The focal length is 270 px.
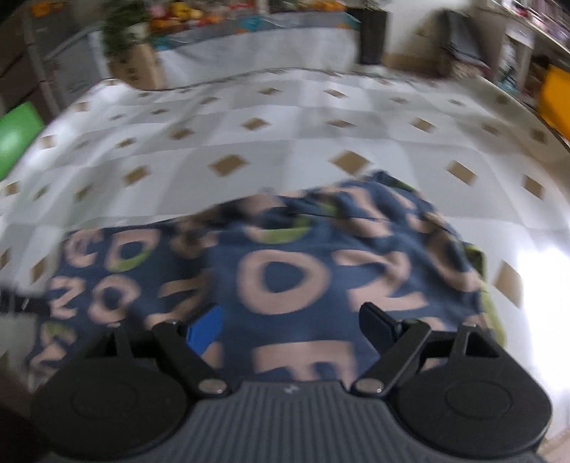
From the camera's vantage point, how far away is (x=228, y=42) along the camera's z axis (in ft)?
3.966

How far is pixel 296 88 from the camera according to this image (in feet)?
2.014

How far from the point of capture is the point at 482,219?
0.890 feet

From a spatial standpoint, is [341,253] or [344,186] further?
[344,186]

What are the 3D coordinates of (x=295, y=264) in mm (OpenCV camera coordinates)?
(4, 16, 228)

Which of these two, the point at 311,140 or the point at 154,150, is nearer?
the point at 311,140

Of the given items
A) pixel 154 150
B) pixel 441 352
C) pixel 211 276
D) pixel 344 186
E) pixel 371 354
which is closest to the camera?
pixel 441 352

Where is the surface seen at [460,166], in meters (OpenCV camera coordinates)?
(0.264, -0.123, 0.339)

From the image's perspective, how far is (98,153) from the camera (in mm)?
504

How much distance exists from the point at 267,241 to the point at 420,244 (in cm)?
14.7

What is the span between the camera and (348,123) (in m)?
0.482

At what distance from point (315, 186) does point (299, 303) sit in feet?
0.546

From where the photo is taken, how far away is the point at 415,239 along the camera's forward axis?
23.9 centimetres

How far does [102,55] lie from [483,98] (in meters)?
2.024

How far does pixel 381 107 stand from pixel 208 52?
1311 millimetres

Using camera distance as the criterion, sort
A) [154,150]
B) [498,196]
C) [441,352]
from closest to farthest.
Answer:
[441,352] < [498,196] < [154,150]

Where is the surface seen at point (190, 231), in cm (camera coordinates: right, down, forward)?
(-10.8, -1.5, 27.2)

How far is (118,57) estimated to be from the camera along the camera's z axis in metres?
1.082

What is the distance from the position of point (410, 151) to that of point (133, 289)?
0.418 metres

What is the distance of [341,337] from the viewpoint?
18.6cm

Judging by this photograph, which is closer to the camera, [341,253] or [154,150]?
[341,253]

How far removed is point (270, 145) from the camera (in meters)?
0.391

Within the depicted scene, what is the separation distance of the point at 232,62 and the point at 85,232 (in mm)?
1496
